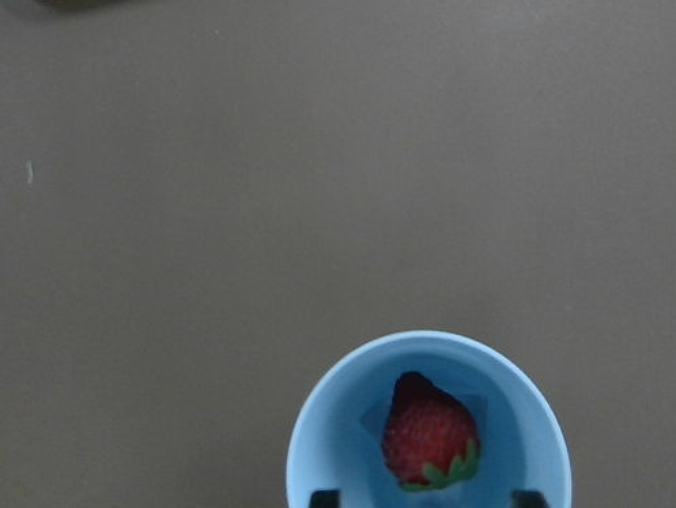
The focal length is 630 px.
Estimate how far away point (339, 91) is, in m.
0.294
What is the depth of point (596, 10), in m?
0.289
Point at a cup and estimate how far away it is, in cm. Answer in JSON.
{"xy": [335, 467], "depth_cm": 19.9}
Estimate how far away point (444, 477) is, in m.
0.210
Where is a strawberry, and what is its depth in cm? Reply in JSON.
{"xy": [431, 433], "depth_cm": 21.2}
